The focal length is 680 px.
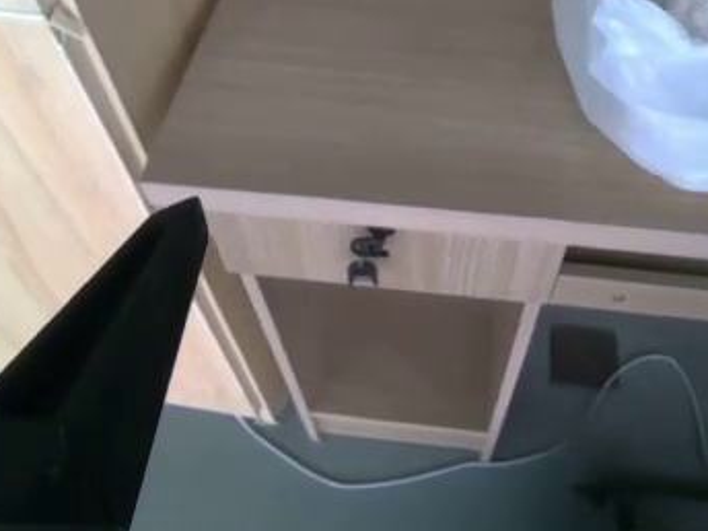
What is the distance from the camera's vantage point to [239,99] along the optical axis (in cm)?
54.0

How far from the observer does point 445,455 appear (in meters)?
1.092

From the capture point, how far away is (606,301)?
57.7cm

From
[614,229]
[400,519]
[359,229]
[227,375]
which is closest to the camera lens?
[614,229]

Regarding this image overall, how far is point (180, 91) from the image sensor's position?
1.796 ft

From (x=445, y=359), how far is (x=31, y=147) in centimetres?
67.2

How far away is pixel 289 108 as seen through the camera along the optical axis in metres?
0.532

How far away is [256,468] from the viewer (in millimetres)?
1104

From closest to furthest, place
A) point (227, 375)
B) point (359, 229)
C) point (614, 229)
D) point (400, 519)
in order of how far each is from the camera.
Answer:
point (614, 229) → point (359, 229) → point (227, 375) → point (400, 519)

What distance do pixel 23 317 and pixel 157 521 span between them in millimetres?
392

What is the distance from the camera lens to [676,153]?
1.361 ft

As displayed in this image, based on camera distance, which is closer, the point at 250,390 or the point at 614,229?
the point at 614,229

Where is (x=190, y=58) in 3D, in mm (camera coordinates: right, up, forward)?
(-145, 183, 610)

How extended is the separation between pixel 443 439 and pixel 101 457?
998mm

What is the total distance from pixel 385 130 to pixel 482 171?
0.081m

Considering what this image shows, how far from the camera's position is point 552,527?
102.3cm

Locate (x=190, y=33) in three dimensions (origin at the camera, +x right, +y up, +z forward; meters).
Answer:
(-0.143, 0.202, 0.600)

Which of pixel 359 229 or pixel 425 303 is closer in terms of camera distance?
pixel 359 229

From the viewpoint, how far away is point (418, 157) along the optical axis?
0.499 metres

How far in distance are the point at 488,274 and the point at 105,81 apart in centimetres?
32.9

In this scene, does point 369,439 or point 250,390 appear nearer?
point 250,390

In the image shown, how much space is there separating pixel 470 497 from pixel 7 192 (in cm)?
77.5

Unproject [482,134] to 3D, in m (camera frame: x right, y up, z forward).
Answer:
(0.097, 0.098, 0.508)
